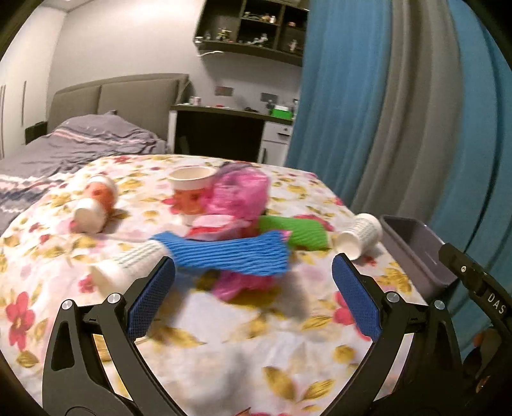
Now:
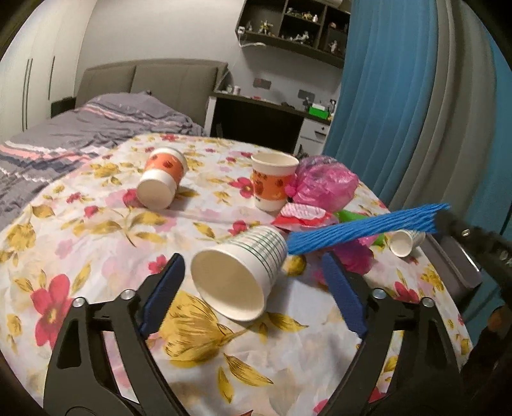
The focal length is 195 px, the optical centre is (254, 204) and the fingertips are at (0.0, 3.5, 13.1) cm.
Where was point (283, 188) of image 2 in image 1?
[199, 200]
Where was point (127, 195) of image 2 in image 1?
[72, 222]
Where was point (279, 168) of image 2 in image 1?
[194, 182]
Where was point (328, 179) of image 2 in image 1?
[238, 186]
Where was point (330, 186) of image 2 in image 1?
[240, 193]
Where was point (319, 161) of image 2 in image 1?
[231, 168]
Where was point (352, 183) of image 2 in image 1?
[260, 189]
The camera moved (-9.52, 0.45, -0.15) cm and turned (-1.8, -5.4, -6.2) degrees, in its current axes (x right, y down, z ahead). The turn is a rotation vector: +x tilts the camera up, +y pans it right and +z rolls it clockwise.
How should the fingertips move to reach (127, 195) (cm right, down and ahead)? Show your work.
Same point in image 1: (72, 222)
Lens distortion: too large to triangulate
Estimated depth ≈ 25.6 cm
Right of the camera ≈ -19.6 cm
Down from the camera ≈ -1.4 cm
Offset = (right, down, depth) - fingertips = (-19.6, -1.4, 25.6) - (0.0, 3.5, 13.1) = (-19.6, -4.9, 12.5) cm
Would closing now pinch that exact spot? no
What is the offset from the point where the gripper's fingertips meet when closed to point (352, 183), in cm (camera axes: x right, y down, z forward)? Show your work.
Same point in image 1: (260, 189)
Lens distortion: too large to triangulate
Estimated depth ≈ 22.5 cm
Right of the camera ≈ 12.6 cm
Down from the camera ≈ -2.6 cm
Offset = (right, down, depth) - fingertips = (12.6, -2.6, 22.5) - (0.0, 3.5, 13.1) = (12.6, -6.1, 9.4) cm
Would closing now pinch that exact spot? no
